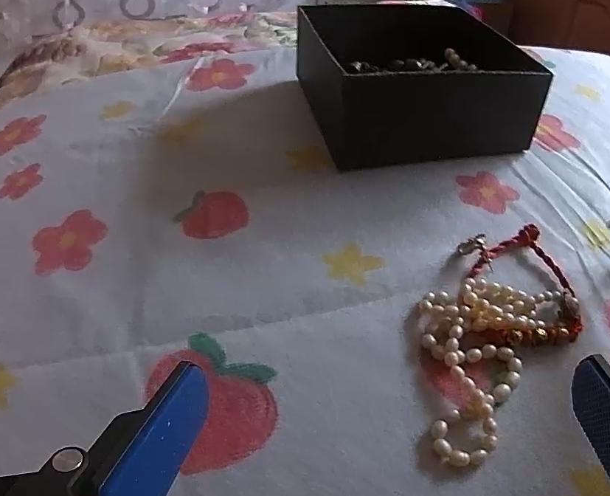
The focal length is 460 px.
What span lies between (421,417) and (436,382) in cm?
1.5

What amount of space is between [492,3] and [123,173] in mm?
1912

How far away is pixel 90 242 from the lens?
0.209 m

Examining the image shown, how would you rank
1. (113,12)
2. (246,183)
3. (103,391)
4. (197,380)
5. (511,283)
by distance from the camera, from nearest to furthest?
(197,380) → (103,391) → (511,283) → (246,183) → (113,12)

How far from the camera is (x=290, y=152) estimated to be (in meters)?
0.256

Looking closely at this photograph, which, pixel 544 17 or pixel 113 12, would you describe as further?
pixel 113 12

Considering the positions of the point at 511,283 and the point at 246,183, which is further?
the point at 246,183

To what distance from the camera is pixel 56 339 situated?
169mm

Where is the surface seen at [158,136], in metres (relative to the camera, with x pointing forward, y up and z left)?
(0.274, 0.069, 0.096)

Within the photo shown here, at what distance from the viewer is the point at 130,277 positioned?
19.2 centimetres

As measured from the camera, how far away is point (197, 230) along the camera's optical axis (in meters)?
0.213

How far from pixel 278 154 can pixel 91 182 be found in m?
0.112

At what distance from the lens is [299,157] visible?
0.252 m

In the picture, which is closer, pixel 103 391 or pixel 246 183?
pixel 103 391

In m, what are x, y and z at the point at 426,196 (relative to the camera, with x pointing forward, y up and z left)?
(0.227, 0.026, -0.062)

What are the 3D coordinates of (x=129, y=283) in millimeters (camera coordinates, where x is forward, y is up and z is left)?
(190, -16, 78)

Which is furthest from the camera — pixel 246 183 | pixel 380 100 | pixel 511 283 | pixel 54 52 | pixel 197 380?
pixel 54 52

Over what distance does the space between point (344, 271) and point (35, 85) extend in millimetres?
1043

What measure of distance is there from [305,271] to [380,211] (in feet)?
0.174

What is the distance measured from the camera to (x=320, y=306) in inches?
7.10

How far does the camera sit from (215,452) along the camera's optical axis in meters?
0.139

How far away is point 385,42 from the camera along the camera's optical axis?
30.8 centimetres
